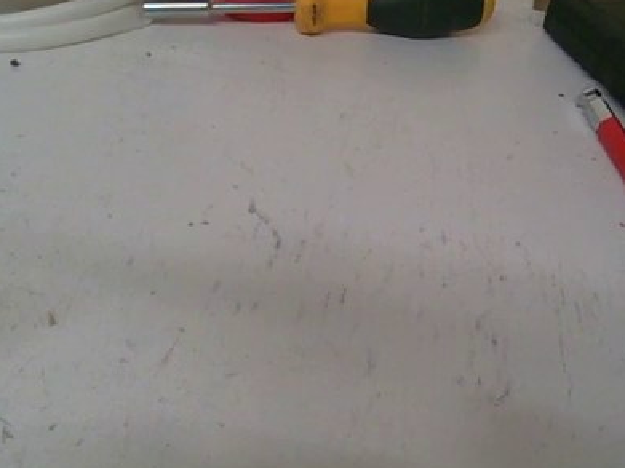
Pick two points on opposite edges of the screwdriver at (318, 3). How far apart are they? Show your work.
True size: about 18.8 cm
Edge pixels: (144, 3), (494, 3)
Size in pixels = 494 - 144 = 350 px
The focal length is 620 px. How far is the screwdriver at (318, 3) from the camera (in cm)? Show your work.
Depth = focal length * true size / size in pixels = 620 * 18.8 / 350 = 33.3 cm
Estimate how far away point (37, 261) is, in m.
0.212
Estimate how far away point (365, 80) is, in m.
0.309
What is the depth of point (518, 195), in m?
0.265
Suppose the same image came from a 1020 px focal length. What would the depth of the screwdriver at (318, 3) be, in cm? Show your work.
Depth = focal length * true size / size in pixels = 1020 * 18.8 / 350 = 54.8 cm
